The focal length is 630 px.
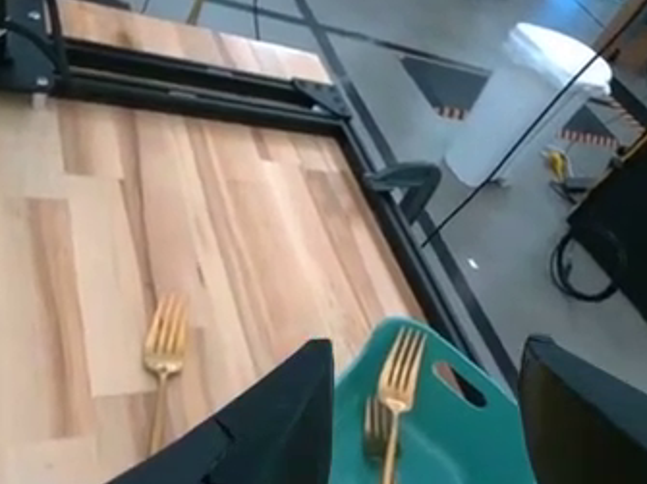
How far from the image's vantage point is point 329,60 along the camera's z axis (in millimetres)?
2762

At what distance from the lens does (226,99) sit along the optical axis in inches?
26.28

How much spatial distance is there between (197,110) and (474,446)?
41.7 centimetres

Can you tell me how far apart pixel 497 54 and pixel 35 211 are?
12.153ft

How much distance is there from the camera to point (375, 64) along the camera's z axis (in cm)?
293.3

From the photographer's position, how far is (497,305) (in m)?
2.060

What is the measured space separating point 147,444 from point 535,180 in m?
2.704

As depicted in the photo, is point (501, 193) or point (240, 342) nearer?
point (240, 342)

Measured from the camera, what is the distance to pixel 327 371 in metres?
0.093

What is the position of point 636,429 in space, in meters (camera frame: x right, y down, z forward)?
(0.036, 0.022, 0.069)

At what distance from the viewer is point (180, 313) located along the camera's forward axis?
1.541 ft

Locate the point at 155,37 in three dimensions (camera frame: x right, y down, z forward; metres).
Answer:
(-0.183, -0.225, 0.710)

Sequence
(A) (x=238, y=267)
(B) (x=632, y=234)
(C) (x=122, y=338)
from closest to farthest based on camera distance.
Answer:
(C) (x=122, y=338)
(A) (x=238, y=267)
(B) (x=632, y=234)

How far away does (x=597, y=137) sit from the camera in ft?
11.364

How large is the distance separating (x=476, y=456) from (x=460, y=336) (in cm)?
12.9

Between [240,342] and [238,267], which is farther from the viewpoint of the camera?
[238,267]

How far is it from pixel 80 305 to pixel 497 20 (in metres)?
4.350

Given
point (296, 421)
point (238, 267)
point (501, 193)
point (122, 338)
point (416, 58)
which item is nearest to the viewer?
point (296, 421)

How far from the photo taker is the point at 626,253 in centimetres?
234.1

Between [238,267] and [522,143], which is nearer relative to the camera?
[238,267]

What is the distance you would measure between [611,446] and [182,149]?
0.572m

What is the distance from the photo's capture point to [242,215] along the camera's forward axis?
577 millimetres

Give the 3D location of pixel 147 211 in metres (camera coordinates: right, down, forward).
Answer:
(-0.144, -0.025, 0.532)
